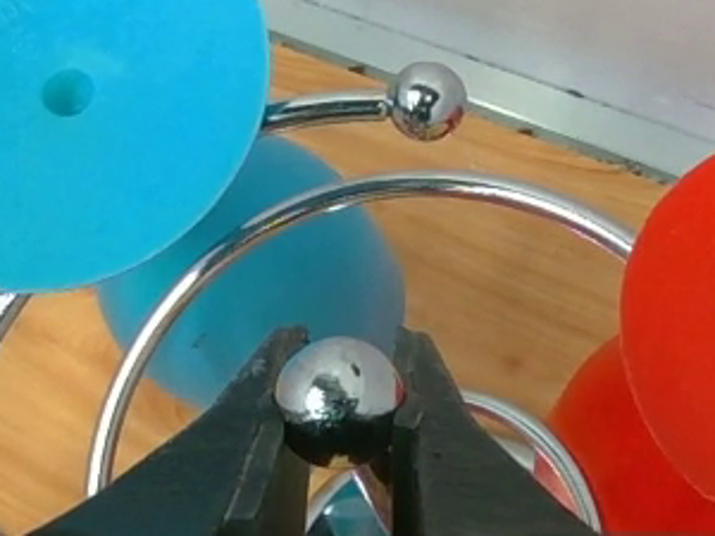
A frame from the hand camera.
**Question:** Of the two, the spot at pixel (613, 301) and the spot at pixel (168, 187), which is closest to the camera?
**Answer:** spot at pixel (168, 187)

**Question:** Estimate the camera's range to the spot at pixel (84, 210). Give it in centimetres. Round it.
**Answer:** 17

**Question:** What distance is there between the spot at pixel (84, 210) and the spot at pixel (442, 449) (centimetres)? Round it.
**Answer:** 9

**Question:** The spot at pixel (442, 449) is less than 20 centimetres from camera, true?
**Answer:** yes

